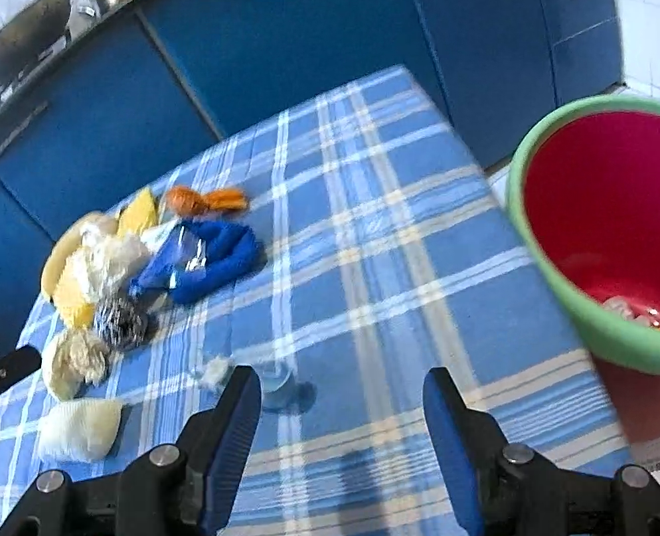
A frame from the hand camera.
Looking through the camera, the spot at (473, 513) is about 7 cm away.
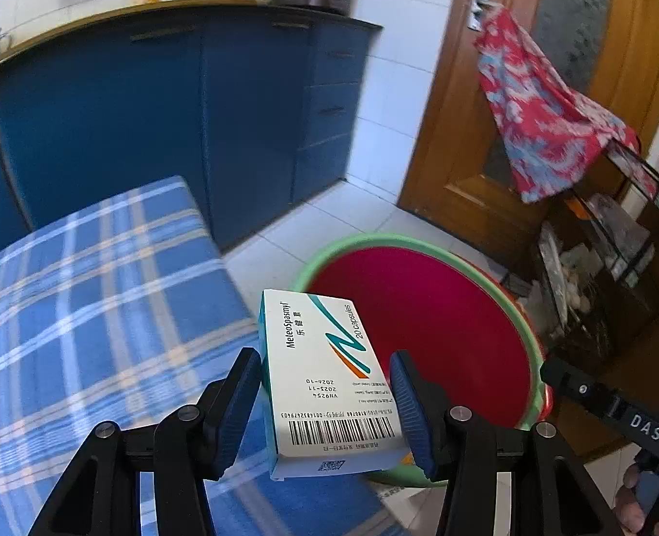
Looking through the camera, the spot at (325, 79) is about 90 cm away.
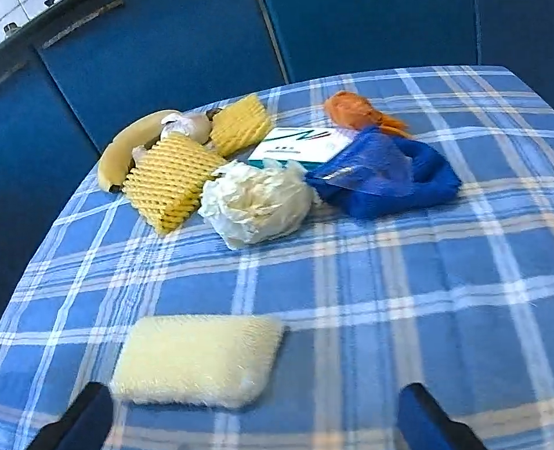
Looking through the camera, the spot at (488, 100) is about 30 cm away.
